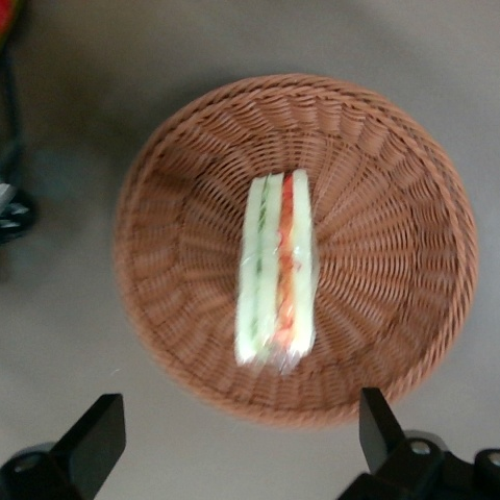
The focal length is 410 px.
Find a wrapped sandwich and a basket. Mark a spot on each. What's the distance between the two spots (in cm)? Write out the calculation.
Wrapped sandwich: at (276, 271), depth ≈ 27.8 cm
Basket: at (402, 208), depth ≈ 35.2 cm
Gap in the image plane ≈ 11.7 cm
Depth gap = 35.2 − 27.8 = 7.4 cm
Total distance = √(gap in the image plane² + depth gap²) = √(11.7² + 7.4²) = 13.8 cm
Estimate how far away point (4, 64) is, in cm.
35.2
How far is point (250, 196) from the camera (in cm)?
31.9
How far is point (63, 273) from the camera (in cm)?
39.8
